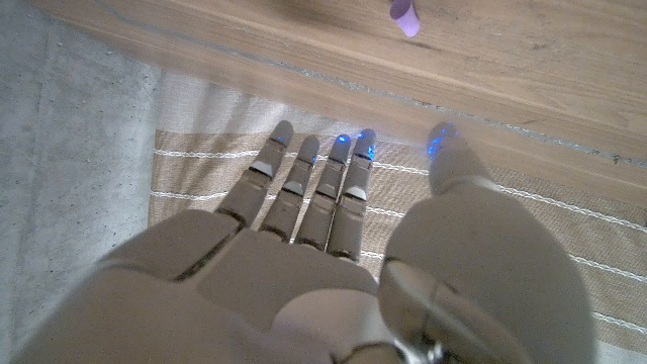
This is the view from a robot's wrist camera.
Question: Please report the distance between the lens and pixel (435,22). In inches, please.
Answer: 6.0

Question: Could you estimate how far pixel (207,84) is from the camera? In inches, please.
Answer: 23.3

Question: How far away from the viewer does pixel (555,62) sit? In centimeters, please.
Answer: 15.5

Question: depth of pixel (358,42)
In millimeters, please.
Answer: 201

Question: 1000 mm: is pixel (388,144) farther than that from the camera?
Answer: No.

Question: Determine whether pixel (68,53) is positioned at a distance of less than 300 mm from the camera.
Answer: No.

